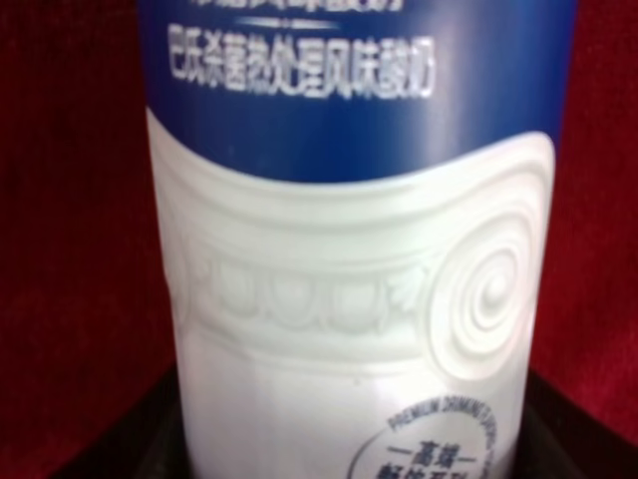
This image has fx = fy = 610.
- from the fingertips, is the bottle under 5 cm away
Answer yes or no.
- no
